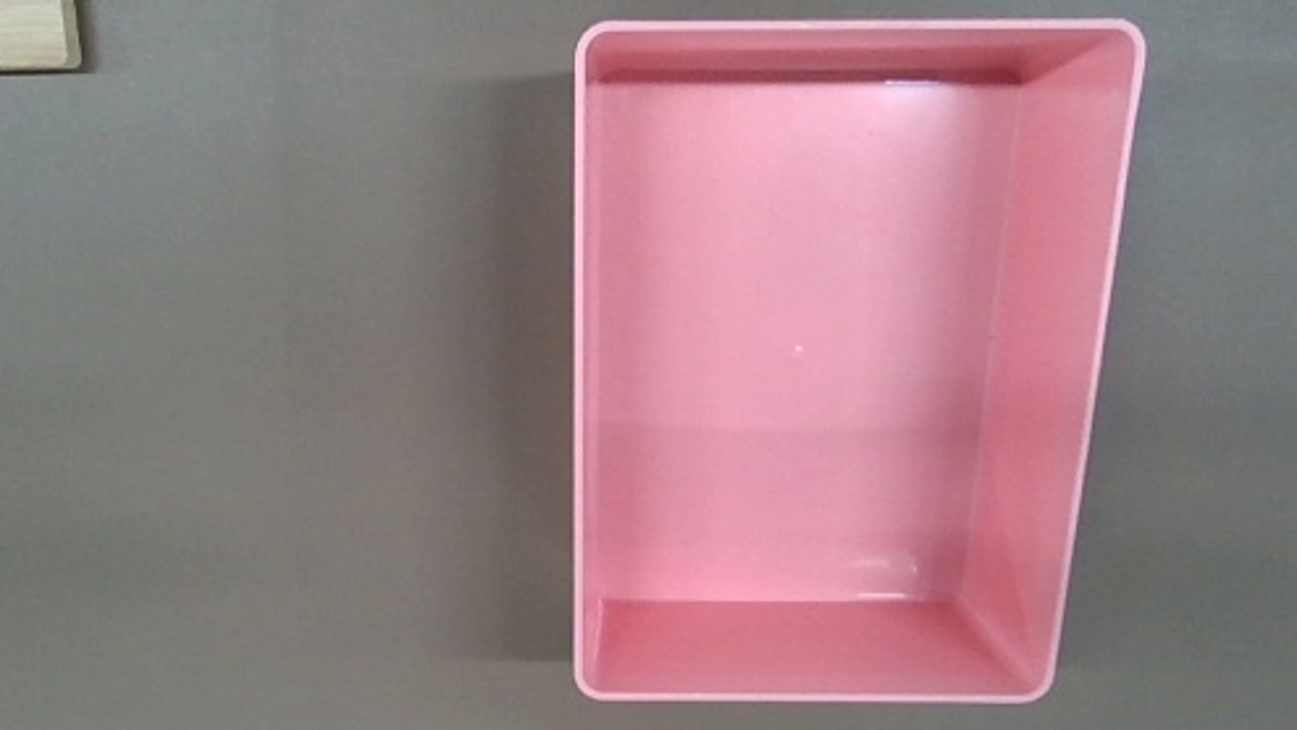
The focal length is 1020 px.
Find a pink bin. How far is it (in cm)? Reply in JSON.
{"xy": [836, 363], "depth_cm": 56.4}
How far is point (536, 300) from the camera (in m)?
0.561
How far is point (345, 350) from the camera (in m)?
0.572
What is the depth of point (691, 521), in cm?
59.3
